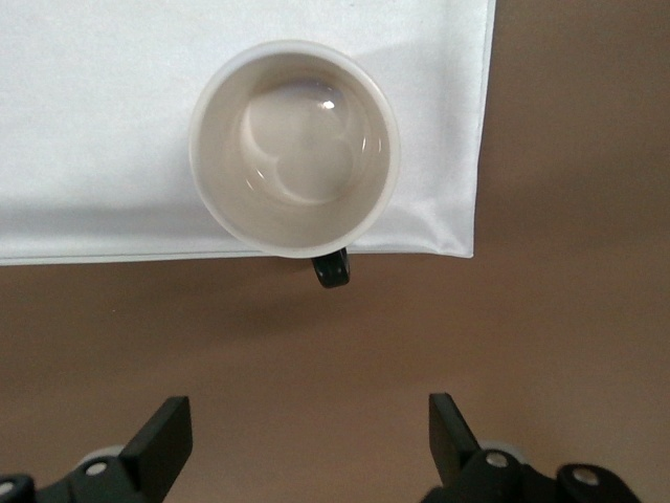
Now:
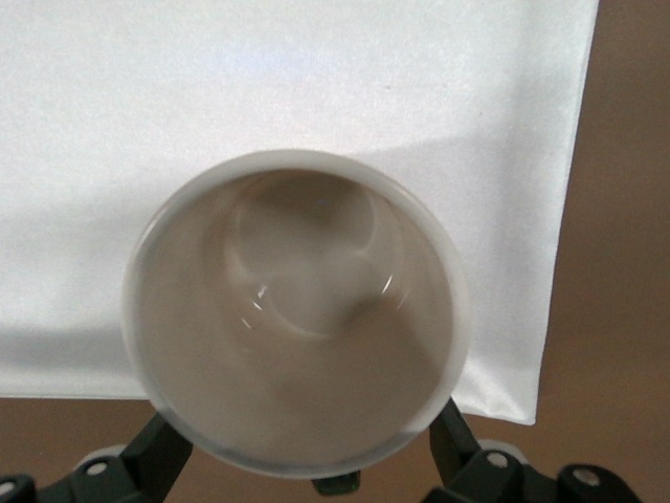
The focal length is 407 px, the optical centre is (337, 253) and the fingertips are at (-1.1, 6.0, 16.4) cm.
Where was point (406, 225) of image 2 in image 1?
[369, 109]
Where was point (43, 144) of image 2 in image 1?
[99, 64]
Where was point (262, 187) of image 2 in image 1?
[264, 86]
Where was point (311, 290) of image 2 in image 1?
[306, 163]
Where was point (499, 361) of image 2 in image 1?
[446, 209]
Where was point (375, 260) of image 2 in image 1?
[350, 141]
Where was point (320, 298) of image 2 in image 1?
[313, 168]
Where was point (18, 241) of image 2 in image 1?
[88, 142]
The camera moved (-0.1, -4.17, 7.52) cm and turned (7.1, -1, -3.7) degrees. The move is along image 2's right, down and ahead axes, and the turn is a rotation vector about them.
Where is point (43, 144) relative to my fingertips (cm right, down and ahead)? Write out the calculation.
In image 1: (99, 64)
Lens distortion: small
With the camera's turn undone = (99, 64) rotated by (-7.1, 1, 3.7) degrees = (130, 110)
Disparity in x = 130 − 43 = 87 px
Pixels from centre = 130 − 337 = -207 px
Depth = (focal length × move right − pixels from centre × move ahead) ÷ disparity = (407 × (-0.1) − (-207) × 7.52) ÷ 87 = (-40.7 − (-1556.64)) ÷ 87 = 1515.94 ÷ 87 = 17.4 cm
Right of the camera ≈ -12.7 cm
Down from the camera ≈ -4.8 cm
From the fingertips = (right, down, depth) − fingertips = (-12.7, -4.8, 17.4) − (-1.1, 6.0, 16.4) = (-11.6, -10.8, 1.0) cm
Between the fingers? no
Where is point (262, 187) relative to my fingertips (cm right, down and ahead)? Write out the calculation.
In image 1: (264, 86)
Lens distortion: small
With the camera's turn undone = (264, 86) rotated by (-7.1, 1, 3.7) degrees = (283, 139)
Disparity in y = 139 − 187 = -48 px
Pixels from centre = 139 − 253 = -114 px
Depth = (focal length × move down − pixels from centre × move ahead) ÷ disparity = (407 × (-4.17) − (-114) × 7.52) ÷ (-48) = (-1697.19 − (-857.28)) ÷ (-48) = -839.91 ÷ (-48) = 17.5 cm
Right of the camera = (x − centre x) × depth ÷ focal length = (262 − 337) × 17.5 ÷ 407 = -3.2 cm
Down from the camera = (y − centre y) × depth ÷ focal length = (187 − 253) × 17.5 ÷ 407 = -2.8 cm
From the fingertips = (right, down, depth) − fingertips = (-3.2, -2.8, 17.5) − (-1.1, 6.0, 16.4) = (-2.1, -8.8, 1.1) cm
Between the fingers? no
